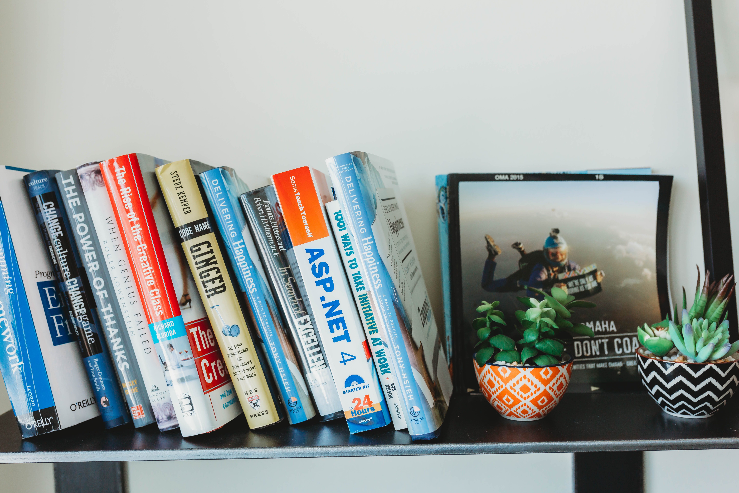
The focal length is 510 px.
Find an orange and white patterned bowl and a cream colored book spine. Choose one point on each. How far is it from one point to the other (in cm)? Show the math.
Orange and white patterned bowl: pixel (523, 388), depth ~ 43.1 cm
Cream colored book spine: pixel (218, 293), depth ~ 42.9 cm
Difference in the image plane ~ 27.0 cm
Depth difference = 43.1 - 42.9 = 0.2 cm
Distance = sqrt(difference in the image plane**2 + depth difference**2) = sqrt(27.0**2 + 0.2**2) = 27.0 cm
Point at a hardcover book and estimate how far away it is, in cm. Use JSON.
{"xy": [397, 285], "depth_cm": 41.5}
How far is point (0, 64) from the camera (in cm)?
58.0
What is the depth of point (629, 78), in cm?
55.1
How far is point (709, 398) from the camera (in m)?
0.43
